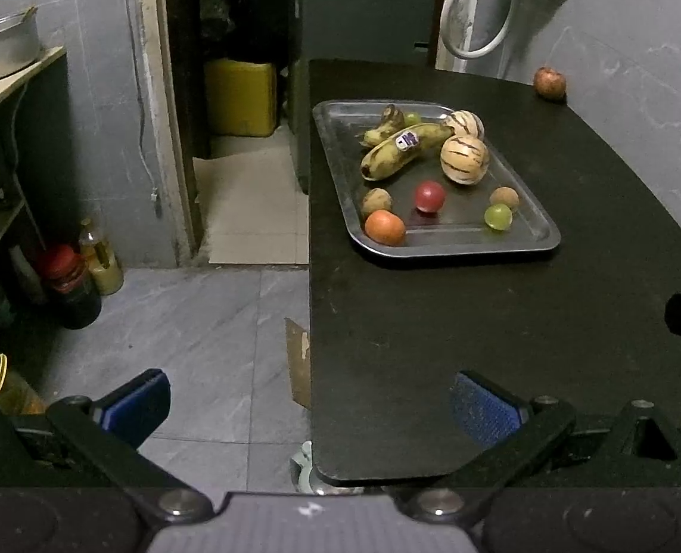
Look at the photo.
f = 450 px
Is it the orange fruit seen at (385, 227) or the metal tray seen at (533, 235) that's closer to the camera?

orange fruit

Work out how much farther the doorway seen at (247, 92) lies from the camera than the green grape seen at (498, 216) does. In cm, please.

138.4

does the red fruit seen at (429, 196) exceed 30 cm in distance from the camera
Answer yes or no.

yes

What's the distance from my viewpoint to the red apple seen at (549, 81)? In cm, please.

66.3

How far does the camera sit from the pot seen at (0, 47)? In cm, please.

61.0

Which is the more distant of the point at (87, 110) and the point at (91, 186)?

point at (91, 186)

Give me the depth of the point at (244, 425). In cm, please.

100.0

